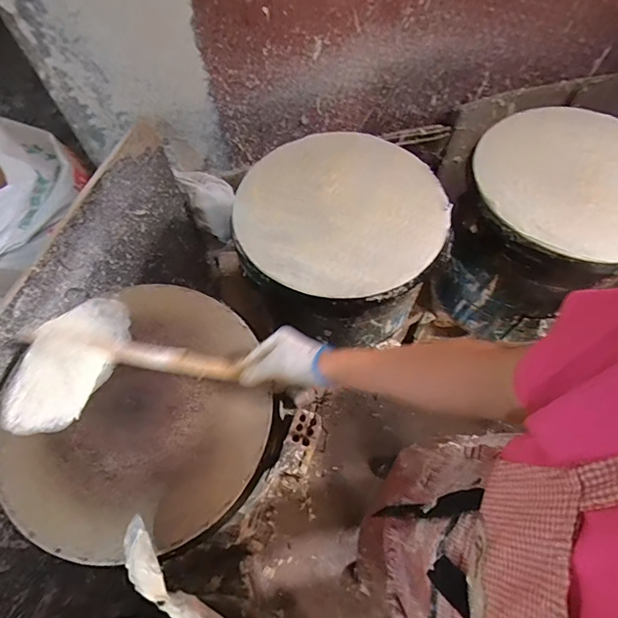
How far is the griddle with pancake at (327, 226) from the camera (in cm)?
72.5
